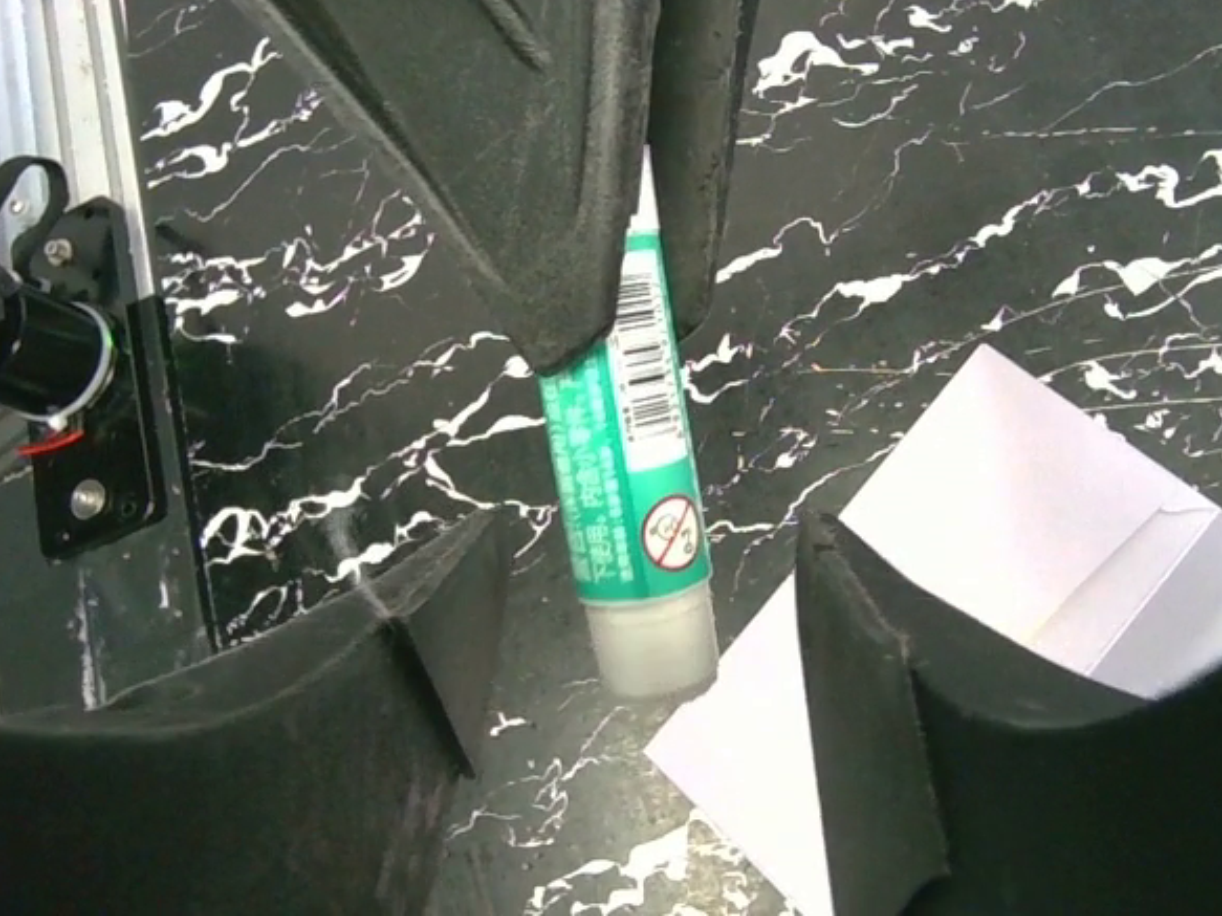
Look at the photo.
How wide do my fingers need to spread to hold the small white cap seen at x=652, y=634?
1.7 centimetres
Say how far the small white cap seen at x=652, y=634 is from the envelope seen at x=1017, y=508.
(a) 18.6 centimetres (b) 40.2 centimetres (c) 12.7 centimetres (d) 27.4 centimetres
(d) 27.4 centimetres
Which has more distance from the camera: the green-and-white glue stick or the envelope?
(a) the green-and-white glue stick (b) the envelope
(b) the envelope
